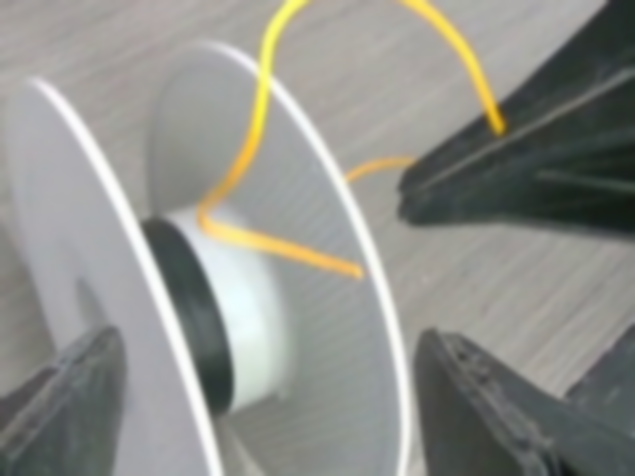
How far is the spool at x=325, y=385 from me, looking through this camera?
approx. 26.2 cm
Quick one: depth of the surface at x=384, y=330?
approx. 22.5 cm
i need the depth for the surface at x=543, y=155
approx. 18.9 cm
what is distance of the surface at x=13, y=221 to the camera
approx. 38.9 cm
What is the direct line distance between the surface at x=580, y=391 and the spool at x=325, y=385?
approx. 27.0 cm
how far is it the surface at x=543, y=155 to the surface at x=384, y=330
approx. 6.9 cm
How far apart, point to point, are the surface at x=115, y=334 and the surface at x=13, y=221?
approx. 27.9 cm
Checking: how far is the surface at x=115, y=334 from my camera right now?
approx. 13.8 cm
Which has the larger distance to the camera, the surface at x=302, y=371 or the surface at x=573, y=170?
the surface at x=302, y=371
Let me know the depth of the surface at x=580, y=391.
approx. 47.6 cm
